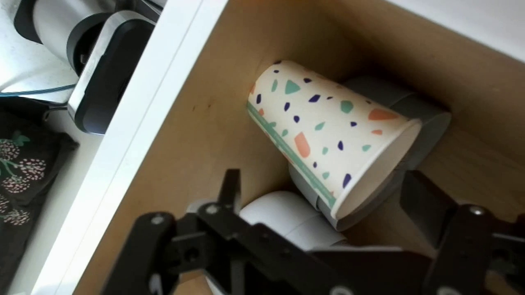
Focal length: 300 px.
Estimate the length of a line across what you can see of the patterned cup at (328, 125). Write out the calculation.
Physical span ≈ 12.0 cm
Edges: (267, 69), (385, 177)
Span in pixels = √((385 - 267)² + (177 - 69)²) = 160 px
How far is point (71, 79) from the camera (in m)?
0.668
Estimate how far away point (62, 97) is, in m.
0.683
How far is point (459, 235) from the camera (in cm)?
9.4
